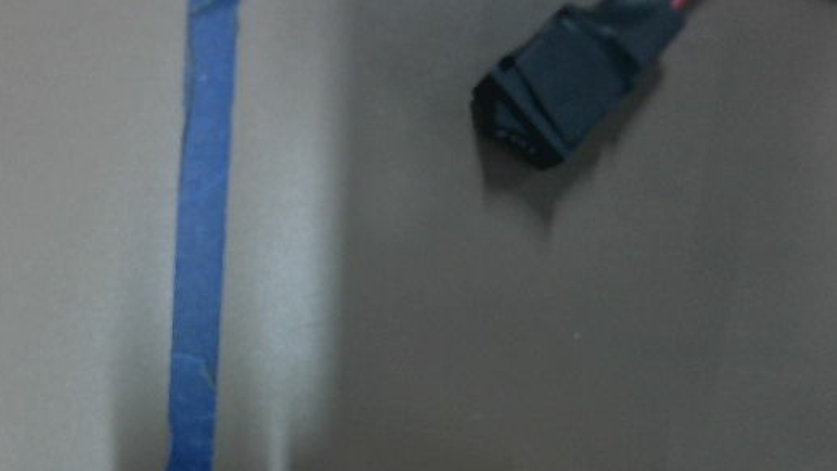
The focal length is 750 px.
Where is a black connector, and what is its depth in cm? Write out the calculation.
Pixel: (568, 79)
Endpoints: (541, 30), (615, 104)
Span in the image = √((615 − 541)² + (104 − 30)²) = 105 px
Real span ≈ 1.9 cm
Distance = focal length × real span / span in the image = 750 × 1.9 / 105 = 13.6 cm
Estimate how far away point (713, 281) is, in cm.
15.6
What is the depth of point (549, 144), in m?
0.135
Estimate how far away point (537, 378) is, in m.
0.159
